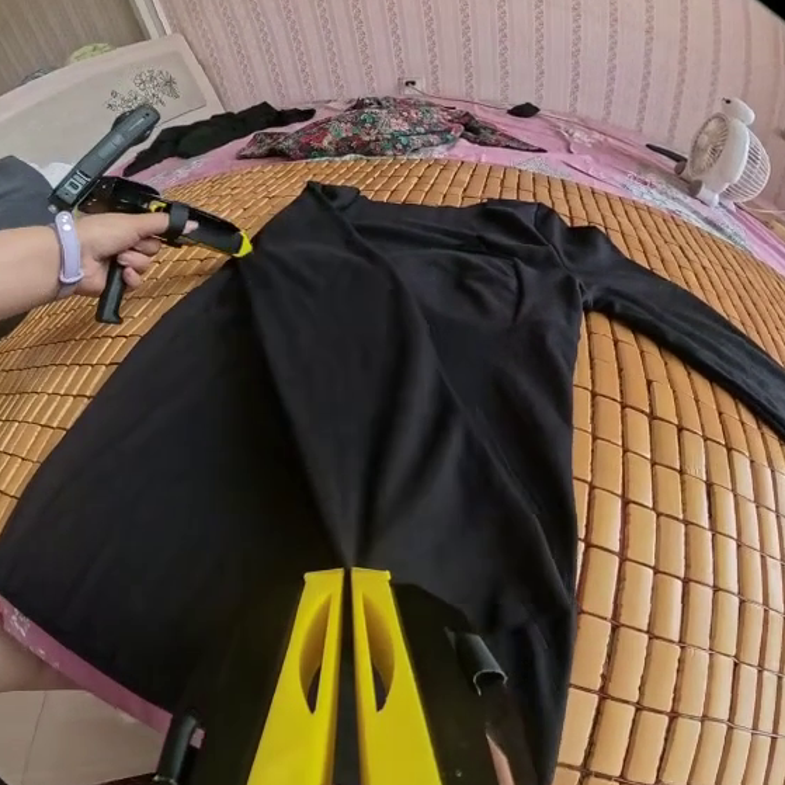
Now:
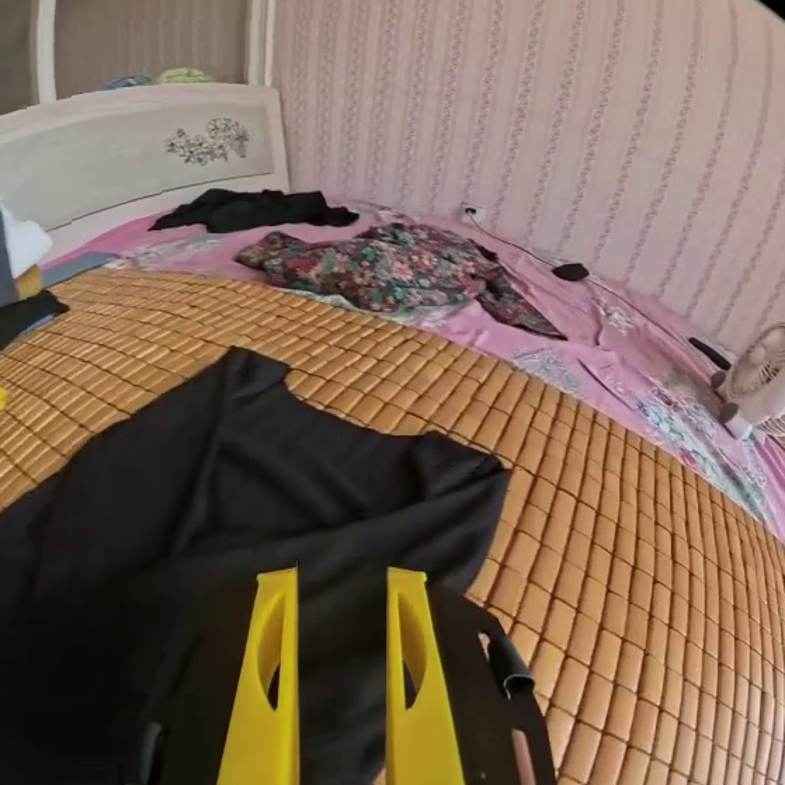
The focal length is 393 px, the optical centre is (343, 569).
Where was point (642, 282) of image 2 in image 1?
[588, 109]
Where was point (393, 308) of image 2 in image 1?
[403, 151]
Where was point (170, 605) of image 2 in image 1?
[383, 286]
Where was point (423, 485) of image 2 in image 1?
[504, 220]
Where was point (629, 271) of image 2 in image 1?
[574, 103]
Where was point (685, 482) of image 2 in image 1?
[678, 227]
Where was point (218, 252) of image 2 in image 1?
[213, 161]
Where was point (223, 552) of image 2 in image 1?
[401, 259]
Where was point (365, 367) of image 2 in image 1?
[413, 182]
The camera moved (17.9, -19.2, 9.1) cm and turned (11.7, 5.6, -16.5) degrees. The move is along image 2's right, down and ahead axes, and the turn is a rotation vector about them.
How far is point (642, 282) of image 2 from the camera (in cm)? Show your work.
Match in image 1: (588, 109)
Lens distortion: too large to triangulate
Depth ≈ 91.5 cm
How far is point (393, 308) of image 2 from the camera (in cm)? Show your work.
Match in image 1: (403, 151)
Lens distortion: too large to triangulate
Depth ≈ 54.3 cm
